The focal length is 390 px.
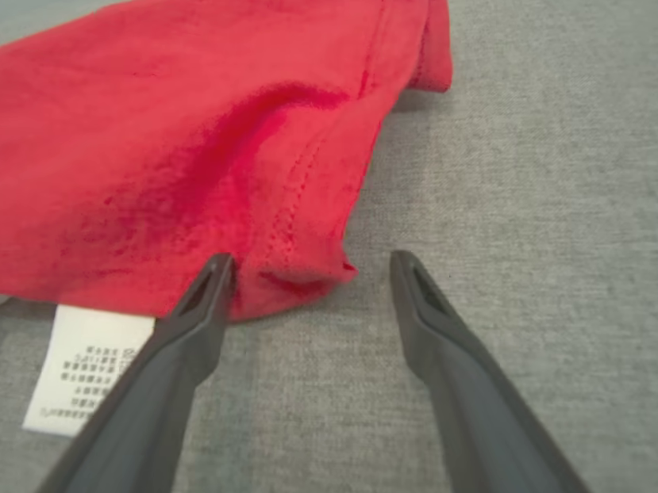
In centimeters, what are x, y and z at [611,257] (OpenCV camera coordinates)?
(7.3, 0.3, 10.6)

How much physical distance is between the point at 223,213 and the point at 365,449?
7.0 centimetres

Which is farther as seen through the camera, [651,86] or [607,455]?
[651,86]

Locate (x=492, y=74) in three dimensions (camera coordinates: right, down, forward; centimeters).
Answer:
(6.3, -6.7, 15.4)

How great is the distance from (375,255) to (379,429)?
0.046 m

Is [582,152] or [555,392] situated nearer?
[555,392]

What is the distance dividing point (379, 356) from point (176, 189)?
0.227ft

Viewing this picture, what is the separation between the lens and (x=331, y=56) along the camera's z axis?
0.120 meters

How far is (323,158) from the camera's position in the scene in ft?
0.304

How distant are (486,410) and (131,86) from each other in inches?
5.08

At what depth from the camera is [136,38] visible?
12.4cm

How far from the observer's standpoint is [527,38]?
0.545ft

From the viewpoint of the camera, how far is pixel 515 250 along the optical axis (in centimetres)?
11.1

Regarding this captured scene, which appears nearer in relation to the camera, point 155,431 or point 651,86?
point 155,431

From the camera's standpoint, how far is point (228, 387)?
0.100 meters

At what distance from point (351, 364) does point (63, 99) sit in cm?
11.9

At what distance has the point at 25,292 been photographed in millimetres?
101

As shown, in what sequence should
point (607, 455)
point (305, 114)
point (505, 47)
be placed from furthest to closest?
point (505, 47), point (305, 114), point (607, 455)

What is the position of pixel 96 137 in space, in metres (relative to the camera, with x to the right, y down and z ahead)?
(-0.067, -0.032, 0.107)

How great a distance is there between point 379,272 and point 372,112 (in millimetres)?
43

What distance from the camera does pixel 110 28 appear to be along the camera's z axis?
0.122 m

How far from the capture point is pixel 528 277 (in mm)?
106

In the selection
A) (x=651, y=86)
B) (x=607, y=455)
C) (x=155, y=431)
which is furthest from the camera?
(x=651, y=86)
